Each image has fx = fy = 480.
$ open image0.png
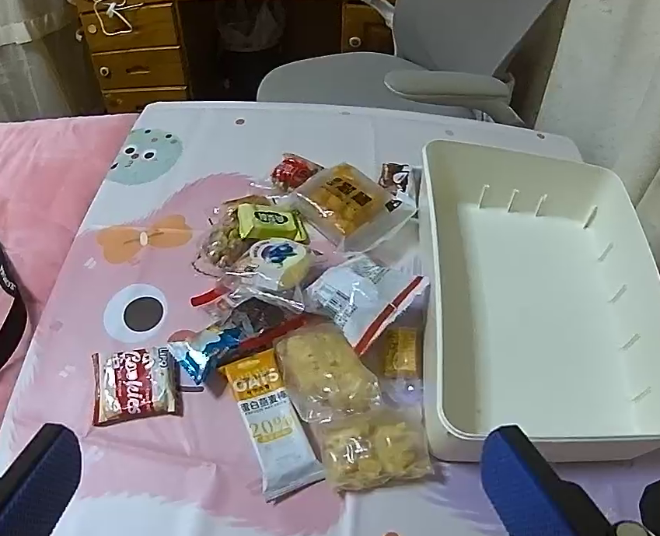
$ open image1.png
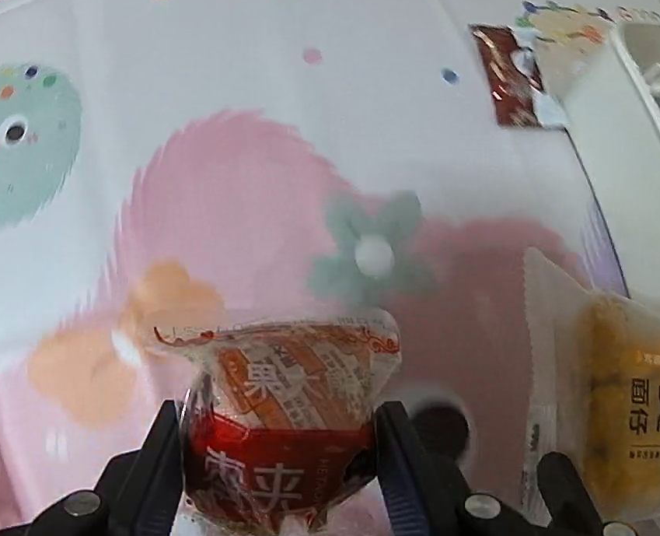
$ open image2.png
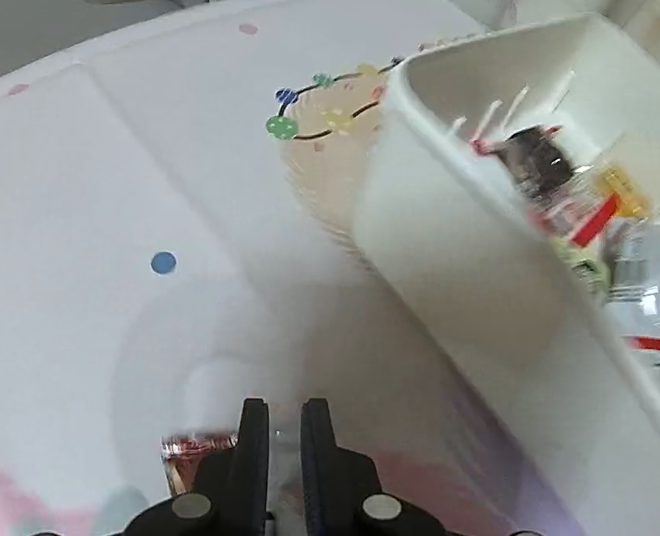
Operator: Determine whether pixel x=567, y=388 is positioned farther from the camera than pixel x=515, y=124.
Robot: no
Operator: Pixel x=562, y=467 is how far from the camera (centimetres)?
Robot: 16.5 cm
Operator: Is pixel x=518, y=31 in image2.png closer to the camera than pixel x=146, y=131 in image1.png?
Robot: yes
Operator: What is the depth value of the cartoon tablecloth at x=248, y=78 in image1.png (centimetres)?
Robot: 27.0 cm
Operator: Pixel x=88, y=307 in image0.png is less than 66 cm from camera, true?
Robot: yes
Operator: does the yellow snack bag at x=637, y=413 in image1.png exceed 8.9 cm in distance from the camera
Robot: yes
